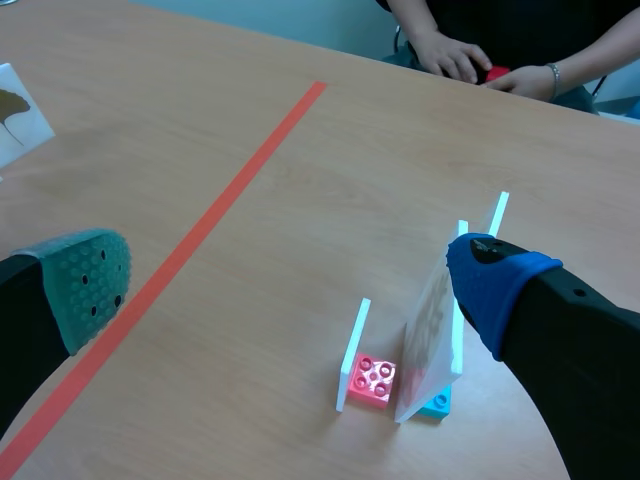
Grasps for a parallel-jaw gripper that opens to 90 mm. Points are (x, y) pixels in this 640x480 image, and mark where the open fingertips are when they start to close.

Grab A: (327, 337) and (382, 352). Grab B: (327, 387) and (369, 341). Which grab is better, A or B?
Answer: A

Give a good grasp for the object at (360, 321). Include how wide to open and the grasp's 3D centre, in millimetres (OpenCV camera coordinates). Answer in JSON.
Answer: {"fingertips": [[336, 339], [373, 350]], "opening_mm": 28, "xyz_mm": [20, 76, 278]}

